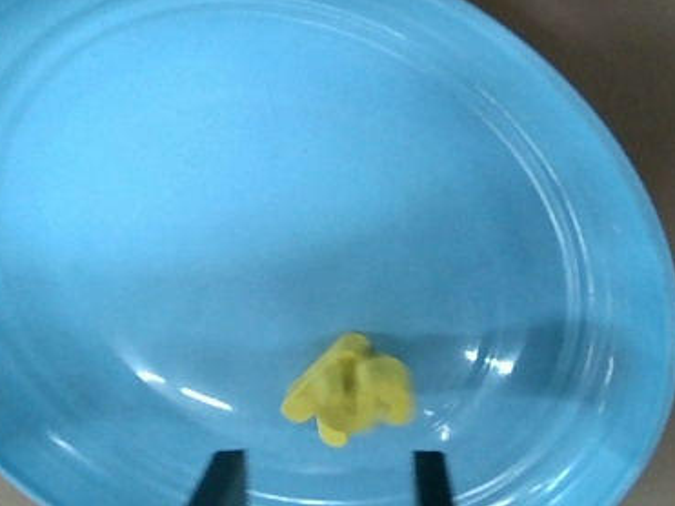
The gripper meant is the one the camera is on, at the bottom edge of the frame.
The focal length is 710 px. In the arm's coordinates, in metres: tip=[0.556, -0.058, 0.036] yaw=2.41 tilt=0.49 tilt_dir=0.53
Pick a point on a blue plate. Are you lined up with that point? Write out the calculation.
Blue plate: at (166, 155)
Spot straight below the gripper: (348, 400)
Offset right in the picture ≈ -0.043 m
Offset up in the picture ≈ 0.066 m
Picture right, in the arm's axes = (cos(yaw), sin(yaw)) = (cos(2.41), sin(2.41)) = (-0.744, 0.668)
Picture up, in the arm's axes = (-sin(yaw), cos(yaw)) = (-0.668, -0.744)
Move = offset right × picture right + offset up × picture up = -0.043 × (-0.744, 0.668) + 0.066 × (-0.668, -0.744) = (-0.012, -0.078) m
New position = tip + move = (0.556, -0.058) + (-0.012, -0.078) = (0.544, -0.136) m
Distance to move = √((-0.012)² + (-0.078)²) = 0.079 m
Lined up (within 0.02 m)? 0.079 ≥ 0.02, so no
